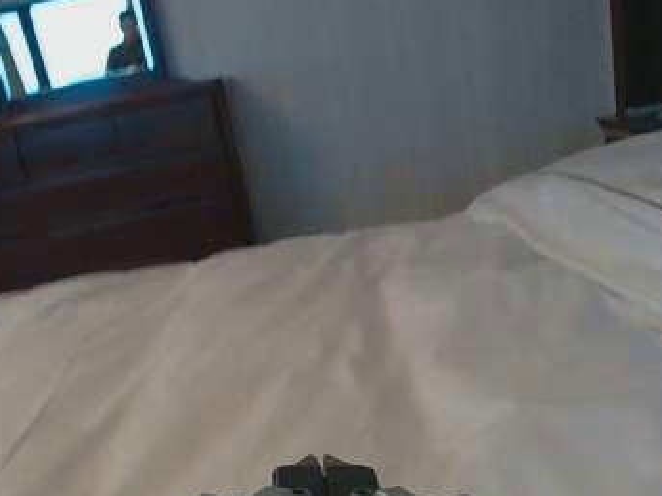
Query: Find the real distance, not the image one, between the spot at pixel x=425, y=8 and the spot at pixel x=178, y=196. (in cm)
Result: 127.2
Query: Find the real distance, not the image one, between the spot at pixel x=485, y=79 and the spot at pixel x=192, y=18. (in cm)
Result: 122.0
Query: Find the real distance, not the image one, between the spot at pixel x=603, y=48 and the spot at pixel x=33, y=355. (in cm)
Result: 290.6
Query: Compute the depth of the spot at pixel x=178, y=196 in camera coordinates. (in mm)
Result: 2713
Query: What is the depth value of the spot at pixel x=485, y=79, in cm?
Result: 320.2
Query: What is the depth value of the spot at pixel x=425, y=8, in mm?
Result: 3117
